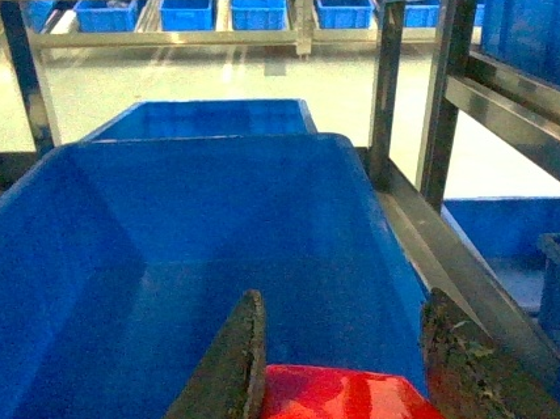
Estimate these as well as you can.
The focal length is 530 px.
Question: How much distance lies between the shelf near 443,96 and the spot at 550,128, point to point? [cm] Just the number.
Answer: 36.1

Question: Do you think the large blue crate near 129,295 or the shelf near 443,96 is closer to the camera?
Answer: large blue crate

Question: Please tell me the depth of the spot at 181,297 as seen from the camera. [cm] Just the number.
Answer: 61.3

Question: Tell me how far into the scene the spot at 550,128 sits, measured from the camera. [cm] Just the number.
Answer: 61.7

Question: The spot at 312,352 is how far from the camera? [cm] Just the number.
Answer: 52.4

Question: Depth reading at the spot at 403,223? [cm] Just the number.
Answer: 89.8

